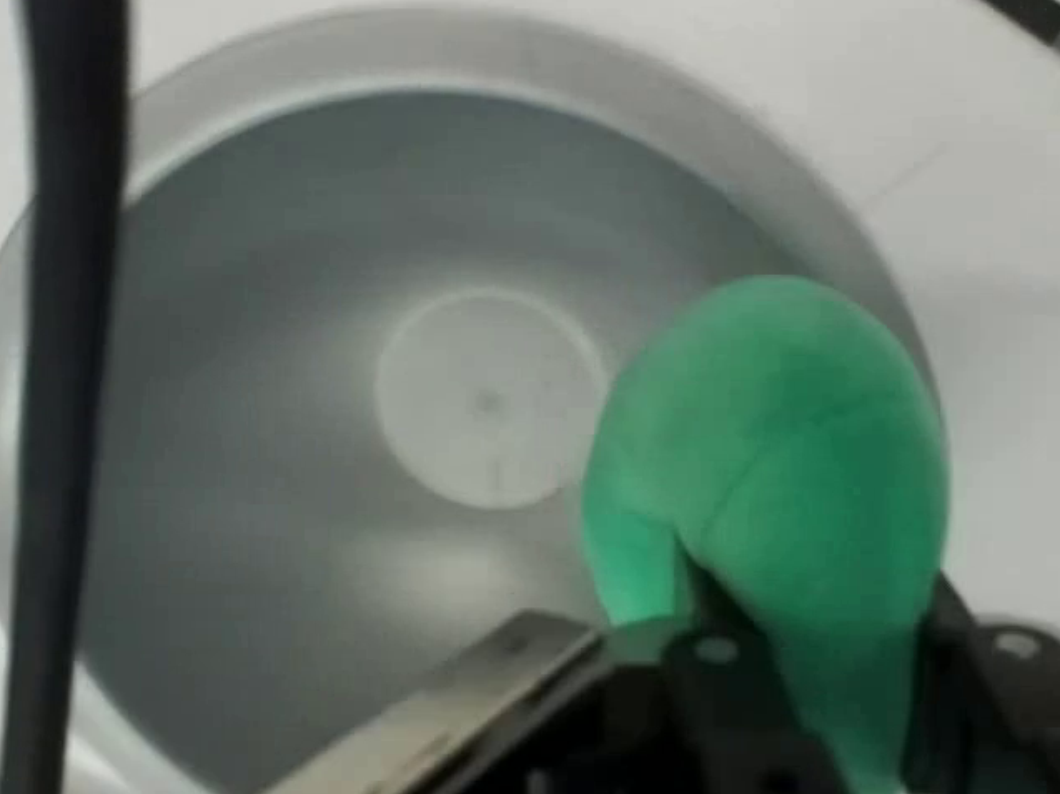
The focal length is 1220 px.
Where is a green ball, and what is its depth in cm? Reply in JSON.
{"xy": [767, 463], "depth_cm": 13.7}
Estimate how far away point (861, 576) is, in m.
0.137
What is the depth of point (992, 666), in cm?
12.3
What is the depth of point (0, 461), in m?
0.204
